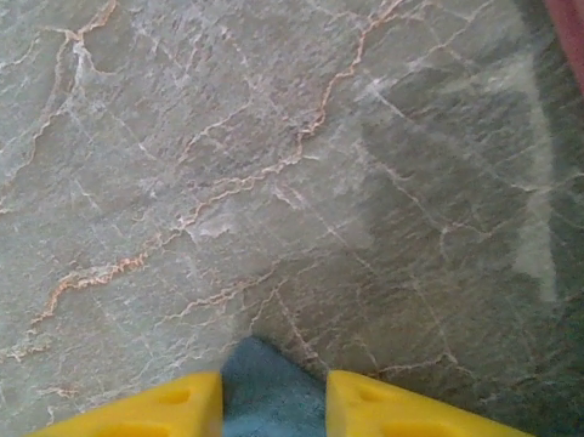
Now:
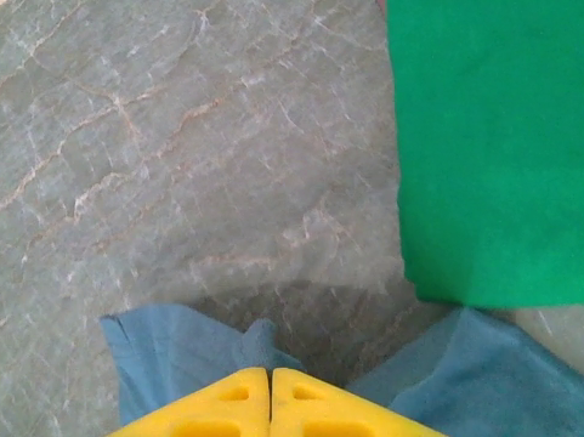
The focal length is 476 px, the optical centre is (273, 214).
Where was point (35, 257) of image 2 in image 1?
out of view
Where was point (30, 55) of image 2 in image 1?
out of view
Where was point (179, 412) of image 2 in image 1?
on the gripper
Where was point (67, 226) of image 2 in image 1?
out of view
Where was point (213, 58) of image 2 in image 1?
[109, 157]
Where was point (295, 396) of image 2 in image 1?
on the gripper
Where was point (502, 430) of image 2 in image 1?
out of view
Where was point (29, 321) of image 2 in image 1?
out of view
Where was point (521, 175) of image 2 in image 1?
out of view
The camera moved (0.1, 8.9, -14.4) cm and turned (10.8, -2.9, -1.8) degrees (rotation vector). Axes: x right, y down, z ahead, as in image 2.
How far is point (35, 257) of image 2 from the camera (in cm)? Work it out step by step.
In image 1: out of view, so can't triangulate
Depth by eye ≈ 28.6 cm
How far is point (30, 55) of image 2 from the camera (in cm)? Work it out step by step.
In image 1: out of view, so can't triangulate
Depth by eye ≈ 30.0 cm
